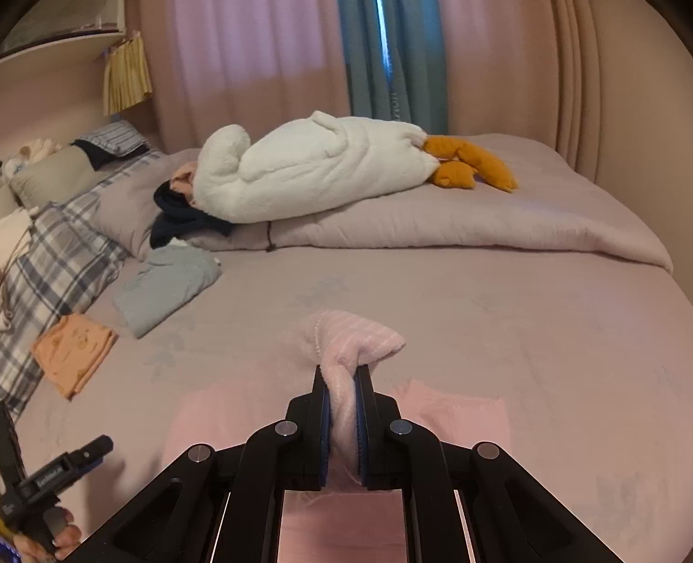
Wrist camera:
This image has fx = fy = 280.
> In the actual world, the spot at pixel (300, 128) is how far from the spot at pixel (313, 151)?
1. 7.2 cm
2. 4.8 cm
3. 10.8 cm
3.
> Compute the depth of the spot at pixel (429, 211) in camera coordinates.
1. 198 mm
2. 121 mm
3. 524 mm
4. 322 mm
3.
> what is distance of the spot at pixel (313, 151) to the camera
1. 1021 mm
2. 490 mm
2.
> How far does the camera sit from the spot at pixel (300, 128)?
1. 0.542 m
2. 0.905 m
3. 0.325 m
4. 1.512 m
1.
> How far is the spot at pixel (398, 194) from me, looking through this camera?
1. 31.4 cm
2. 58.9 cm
2.
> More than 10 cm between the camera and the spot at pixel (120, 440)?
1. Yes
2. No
1.
